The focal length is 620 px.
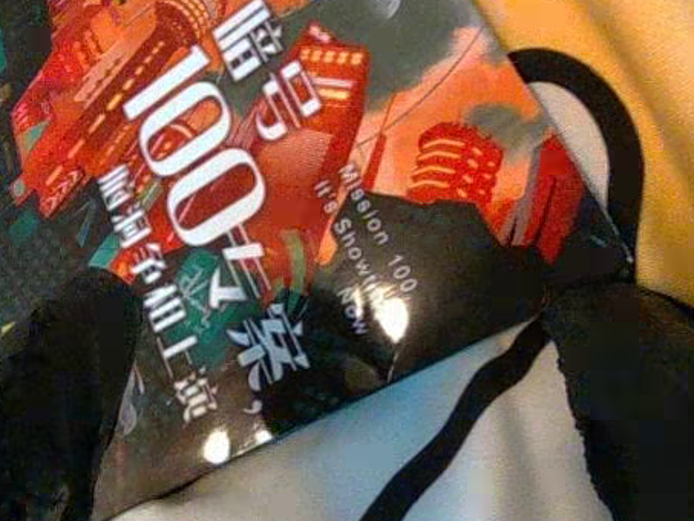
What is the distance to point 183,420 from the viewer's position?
13.0cm

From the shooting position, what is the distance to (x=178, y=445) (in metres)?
0.130

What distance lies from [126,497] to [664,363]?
11.0cm

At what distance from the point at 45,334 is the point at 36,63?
0.344 feet

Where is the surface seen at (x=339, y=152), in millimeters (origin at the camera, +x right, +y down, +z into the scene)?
(-2, -21, 122)

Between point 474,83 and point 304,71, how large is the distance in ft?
0.113

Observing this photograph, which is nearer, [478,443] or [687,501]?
[687,501]

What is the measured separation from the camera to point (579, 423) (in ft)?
0.300

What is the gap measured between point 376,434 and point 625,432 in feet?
0.162

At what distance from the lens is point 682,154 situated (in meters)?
0.106

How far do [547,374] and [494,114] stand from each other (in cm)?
4.7

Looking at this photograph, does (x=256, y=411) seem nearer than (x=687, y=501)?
No

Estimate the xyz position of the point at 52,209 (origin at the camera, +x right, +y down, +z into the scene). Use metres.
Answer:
(-0.072, -0.012, 0.145)

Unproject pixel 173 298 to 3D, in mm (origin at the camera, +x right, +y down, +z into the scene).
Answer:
(-38, 8, 132)

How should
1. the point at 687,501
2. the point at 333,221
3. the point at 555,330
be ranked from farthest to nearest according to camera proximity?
the point at 333,221 > the point at 555,330 > the point at 687,501

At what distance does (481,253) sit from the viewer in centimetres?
11.2

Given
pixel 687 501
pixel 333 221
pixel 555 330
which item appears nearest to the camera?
pixel 687 501

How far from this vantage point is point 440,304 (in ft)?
0.372

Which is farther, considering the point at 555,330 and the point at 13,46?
the point at 13,46

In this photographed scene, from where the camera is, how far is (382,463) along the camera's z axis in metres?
0.118

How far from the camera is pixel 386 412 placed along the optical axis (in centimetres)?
11.8

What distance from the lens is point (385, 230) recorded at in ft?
0.387

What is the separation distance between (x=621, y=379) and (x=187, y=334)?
3.31 inches
